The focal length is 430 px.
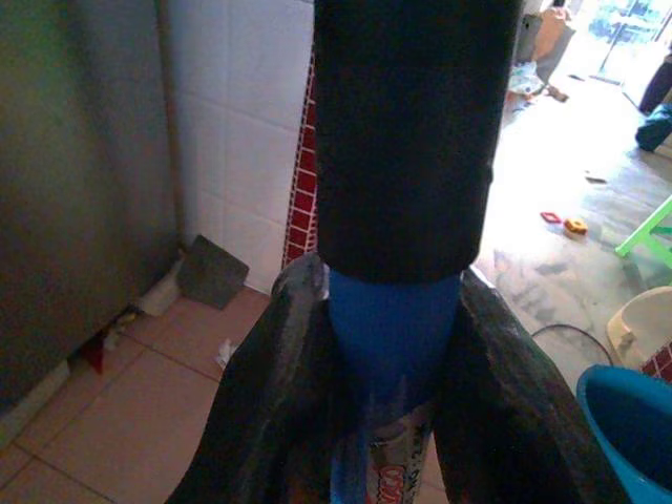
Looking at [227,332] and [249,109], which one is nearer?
[249,109]

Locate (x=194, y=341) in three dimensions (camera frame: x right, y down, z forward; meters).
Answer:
(-0.334, 0.217, 0.977)

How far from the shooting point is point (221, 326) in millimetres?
1022

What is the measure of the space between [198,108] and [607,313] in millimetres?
1300

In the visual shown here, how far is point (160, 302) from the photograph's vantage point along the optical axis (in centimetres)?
99.8

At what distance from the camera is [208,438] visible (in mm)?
57

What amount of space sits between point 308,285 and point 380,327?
0.015 metres

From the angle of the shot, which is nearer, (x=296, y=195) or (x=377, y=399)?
(x=377, y=399)

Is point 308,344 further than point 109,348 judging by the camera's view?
No

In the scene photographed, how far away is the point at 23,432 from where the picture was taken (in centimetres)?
78.1

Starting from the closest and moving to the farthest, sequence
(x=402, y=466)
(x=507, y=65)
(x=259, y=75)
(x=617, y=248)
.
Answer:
(x=507, y=65) < (x=402, y=466) < (x=259, y=75) < (x=617, y=248)

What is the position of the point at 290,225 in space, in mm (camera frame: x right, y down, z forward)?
(-111, -51, 964)

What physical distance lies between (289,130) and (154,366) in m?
0.580

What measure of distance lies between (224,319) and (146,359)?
0.633 feet

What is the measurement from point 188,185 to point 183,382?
462 millimetres

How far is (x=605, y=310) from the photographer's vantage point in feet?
4.329

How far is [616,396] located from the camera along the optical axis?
2.865ft

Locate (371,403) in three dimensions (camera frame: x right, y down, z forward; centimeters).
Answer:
(0.5, 2.6, 7.1)

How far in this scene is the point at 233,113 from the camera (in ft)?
2.923

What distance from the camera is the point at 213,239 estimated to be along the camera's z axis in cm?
110.4

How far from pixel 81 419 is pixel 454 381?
95.8 cm

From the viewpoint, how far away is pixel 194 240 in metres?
1.107

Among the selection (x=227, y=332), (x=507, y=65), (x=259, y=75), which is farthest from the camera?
(x=227, y=332)
